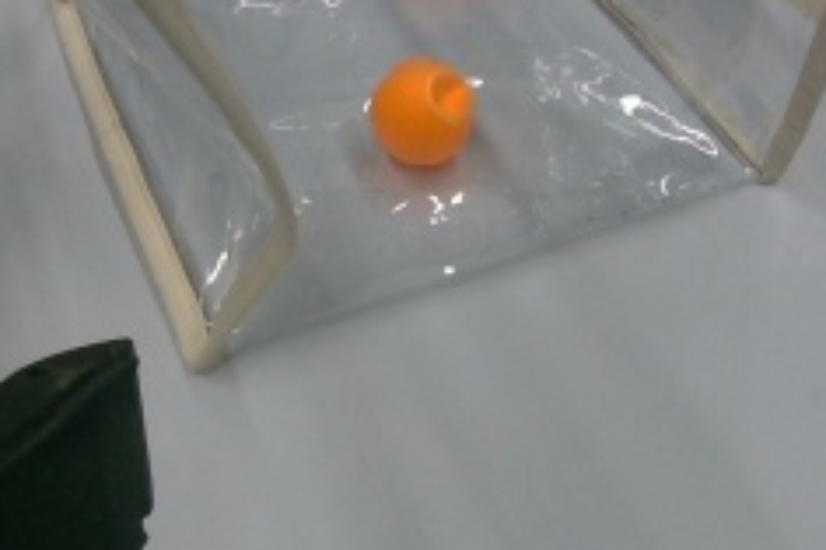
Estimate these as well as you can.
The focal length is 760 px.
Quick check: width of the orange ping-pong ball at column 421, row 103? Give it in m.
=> 0.04 metres
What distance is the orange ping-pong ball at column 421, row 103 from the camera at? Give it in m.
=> 0.28 metres
